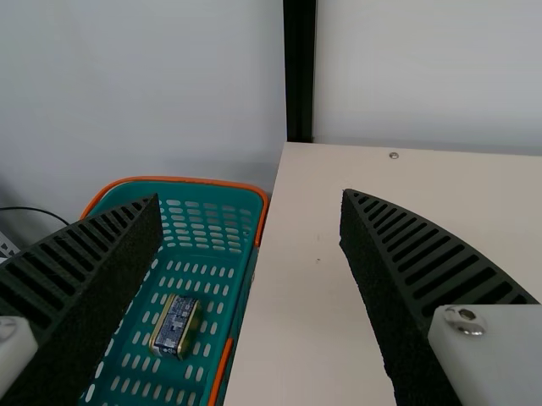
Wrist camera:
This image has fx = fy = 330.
[request] How far does the camera sit from the can at column 176, row 325 in centimetres? Roughly is fine. Number only.
[reply] 52
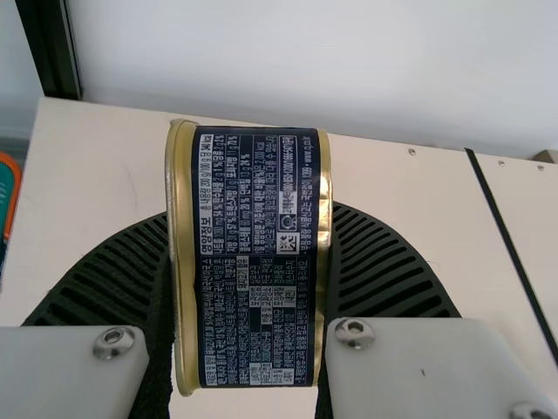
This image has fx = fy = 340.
[request] How far does the camera sit from the can at column 257, row 263 in centimetres? Roughly is fine. Number only.
[reply] 10
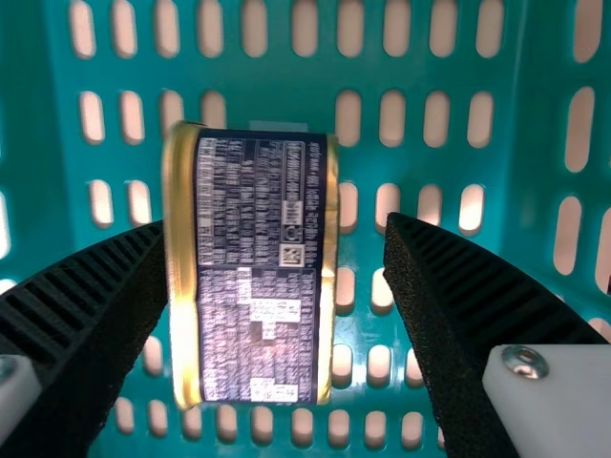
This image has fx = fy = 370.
[request] How far does the camera sit from point column 41, row 250 in centimetres? Roughly is fine. Number only.
[reply] 16
